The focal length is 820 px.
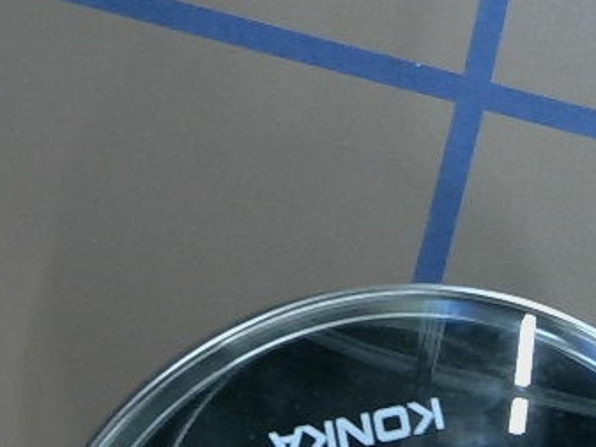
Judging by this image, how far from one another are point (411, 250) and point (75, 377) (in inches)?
4.74

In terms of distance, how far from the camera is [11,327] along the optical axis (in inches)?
11.15

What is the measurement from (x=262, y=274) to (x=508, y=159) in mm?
94

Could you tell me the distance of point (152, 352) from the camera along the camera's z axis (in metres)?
0.281

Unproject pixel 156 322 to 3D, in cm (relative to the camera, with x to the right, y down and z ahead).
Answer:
(-4.7, 3.3, 28.1)

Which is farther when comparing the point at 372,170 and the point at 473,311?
the point at 372,170

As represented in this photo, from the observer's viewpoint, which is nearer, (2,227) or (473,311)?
(473,311)

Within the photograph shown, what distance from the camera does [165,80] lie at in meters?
0.287

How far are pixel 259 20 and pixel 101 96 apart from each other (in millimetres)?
60

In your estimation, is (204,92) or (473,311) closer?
(473,311)

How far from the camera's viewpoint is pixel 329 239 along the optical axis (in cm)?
28.1

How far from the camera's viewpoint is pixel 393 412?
0.748ft

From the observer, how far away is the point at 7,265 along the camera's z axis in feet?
0.933

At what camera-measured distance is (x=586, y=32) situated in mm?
282

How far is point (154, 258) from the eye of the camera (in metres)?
0.283

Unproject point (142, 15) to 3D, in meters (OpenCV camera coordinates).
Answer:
(-0.053, -0.072, 0.288)

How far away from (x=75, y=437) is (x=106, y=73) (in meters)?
0.123

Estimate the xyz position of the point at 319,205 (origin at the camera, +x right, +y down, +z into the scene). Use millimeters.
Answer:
(7, -6, 282)

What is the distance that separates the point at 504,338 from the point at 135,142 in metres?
0.141

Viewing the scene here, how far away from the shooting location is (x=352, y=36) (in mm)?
285

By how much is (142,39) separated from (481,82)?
4.64 inches
